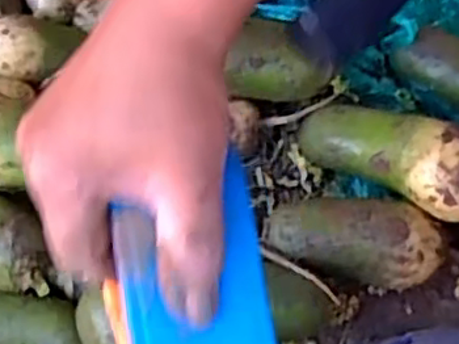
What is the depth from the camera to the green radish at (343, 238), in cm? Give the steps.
Edges: (276, 208), (441, 264)
True size parallel to the image plane ≈ 14.7 cm
Size in pixels = √((441 - 276)² + (264 - 208)²) = 174 px
Focal length ≈ 780 px
Distance = focal length · true size / size in pixels = 780 · 14.7 / 174 = 65.9 cm
